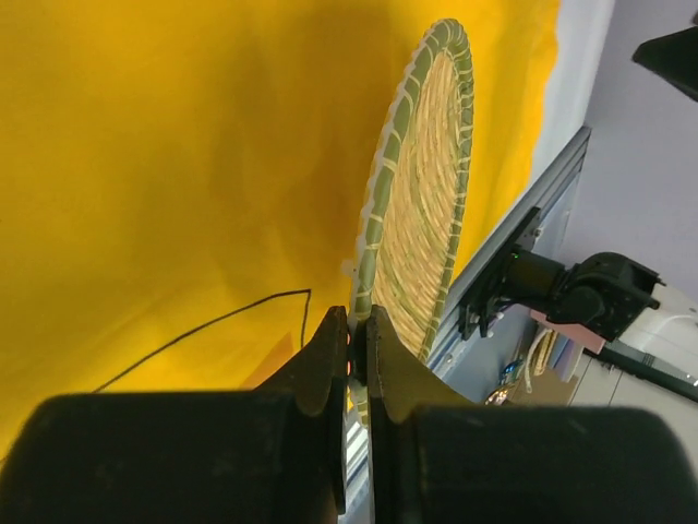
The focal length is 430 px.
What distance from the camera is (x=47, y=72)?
0.103m

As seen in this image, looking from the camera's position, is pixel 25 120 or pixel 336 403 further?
pixel 25 120

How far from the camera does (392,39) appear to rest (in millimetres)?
199

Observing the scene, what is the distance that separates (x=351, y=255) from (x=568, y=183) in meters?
0.548

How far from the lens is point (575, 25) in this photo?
0.417 metres

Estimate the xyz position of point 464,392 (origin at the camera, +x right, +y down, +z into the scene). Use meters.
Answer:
(0.157, 0.185, 0.608)

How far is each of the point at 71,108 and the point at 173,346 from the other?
0.091 meters

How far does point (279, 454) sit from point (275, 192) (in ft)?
0.498

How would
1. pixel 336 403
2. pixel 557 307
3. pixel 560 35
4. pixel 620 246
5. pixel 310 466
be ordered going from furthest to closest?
pixel 620 246 → pixel 557 307 → pixel 560 35 → pixel 336 403 → pixel 310 466

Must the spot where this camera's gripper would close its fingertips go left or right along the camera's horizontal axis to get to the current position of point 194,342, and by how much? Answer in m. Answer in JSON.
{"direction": "left", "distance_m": 0.066}

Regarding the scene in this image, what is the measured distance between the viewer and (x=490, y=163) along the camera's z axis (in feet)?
1.186

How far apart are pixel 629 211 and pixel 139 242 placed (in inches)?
29.66

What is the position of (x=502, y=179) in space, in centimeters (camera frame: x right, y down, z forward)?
(13.9, -7.8, 40.1)

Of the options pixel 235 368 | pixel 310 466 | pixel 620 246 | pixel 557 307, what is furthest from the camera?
pixel 620 246

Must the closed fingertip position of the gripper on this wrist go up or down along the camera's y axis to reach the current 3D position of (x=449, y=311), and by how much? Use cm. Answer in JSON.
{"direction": "down", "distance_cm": 3.0}

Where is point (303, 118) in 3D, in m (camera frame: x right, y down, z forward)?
(-0.021, -0.059, 0.174)

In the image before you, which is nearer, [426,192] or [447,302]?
[426,192]

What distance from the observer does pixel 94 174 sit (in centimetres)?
11.9

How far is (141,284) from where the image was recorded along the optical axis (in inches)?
5.66

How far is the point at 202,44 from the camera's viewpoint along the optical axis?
13.0cm

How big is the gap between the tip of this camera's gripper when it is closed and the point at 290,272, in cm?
6.5

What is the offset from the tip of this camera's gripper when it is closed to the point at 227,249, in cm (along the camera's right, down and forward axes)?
(-5.1, -2.4, 1.8)

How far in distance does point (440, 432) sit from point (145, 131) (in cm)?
12.8

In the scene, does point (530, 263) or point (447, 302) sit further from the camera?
point (530, 263)

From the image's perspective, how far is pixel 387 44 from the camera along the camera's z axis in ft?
0.651

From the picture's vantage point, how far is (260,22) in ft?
0.467

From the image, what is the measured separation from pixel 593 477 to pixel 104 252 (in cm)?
13.8
